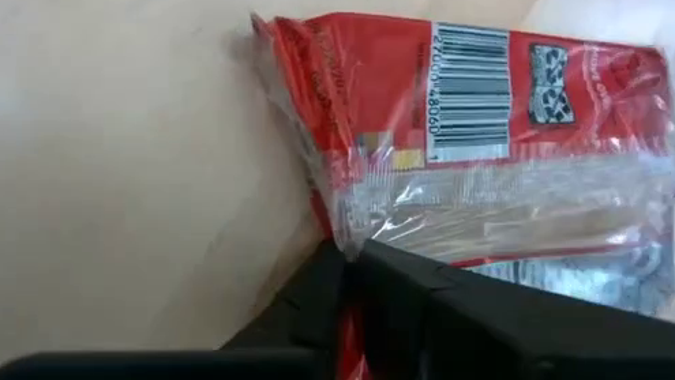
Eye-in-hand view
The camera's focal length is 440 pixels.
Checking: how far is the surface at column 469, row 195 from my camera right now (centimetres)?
12.7 centimeters.
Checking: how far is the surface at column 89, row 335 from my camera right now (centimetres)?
8.0 centimeters.
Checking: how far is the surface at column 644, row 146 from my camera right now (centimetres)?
15.9 centimeters.
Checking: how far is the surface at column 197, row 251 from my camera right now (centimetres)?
9.1 centimeters.
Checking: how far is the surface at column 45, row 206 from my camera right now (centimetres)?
7.5 centimeters.
